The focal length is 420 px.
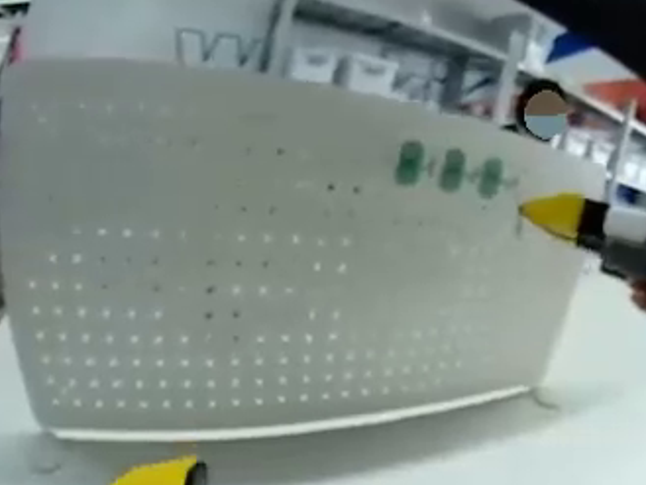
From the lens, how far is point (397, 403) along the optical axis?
0.487 m

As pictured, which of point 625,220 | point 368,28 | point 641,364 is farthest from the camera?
point 368,28

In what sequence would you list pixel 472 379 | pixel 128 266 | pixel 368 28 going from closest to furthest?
pixel 128 266 < pixel 472 379 < pixel 368 28

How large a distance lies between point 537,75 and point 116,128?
3051mm

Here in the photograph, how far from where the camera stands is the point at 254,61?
2602 mm

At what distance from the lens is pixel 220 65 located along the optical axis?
2.553 meters

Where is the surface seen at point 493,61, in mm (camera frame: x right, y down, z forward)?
(1129, -1307, 2583)

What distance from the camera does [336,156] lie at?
1.221 ft

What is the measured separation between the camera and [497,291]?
0.480 m

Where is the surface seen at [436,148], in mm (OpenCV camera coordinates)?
(110, -95, 396)

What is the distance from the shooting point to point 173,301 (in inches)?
14.50

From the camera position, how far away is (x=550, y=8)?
111.96 inches

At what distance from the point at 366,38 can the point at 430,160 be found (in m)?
2.652

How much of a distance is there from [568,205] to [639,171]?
14.096 feet

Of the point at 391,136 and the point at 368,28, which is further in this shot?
the point at 368,28

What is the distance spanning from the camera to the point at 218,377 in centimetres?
40.5

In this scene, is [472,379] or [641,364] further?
[641,364]

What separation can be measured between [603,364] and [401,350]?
1.678ft

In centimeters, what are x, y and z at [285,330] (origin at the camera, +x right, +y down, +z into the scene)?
(-3.9, 8.6, 41.1)

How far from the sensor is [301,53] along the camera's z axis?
206.6 cm

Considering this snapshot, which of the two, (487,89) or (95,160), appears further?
(487,89)

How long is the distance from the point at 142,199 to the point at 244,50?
8.436 feet

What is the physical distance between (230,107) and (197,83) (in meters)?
0.036
